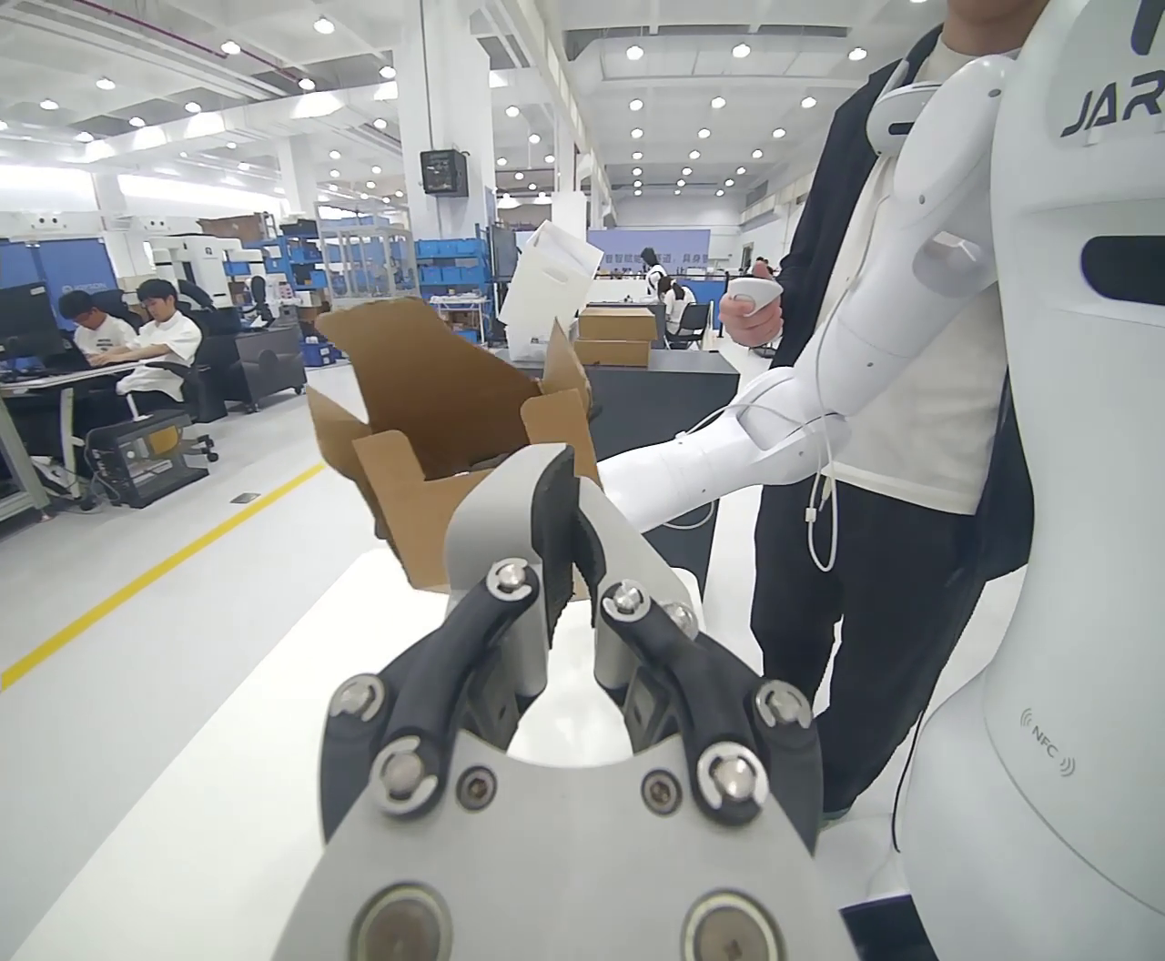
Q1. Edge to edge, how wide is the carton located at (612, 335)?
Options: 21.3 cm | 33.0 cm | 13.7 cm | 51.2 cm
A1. 21.3 cm

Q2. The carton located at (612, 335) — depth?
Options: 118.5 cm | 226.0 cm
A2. 118.5 cm

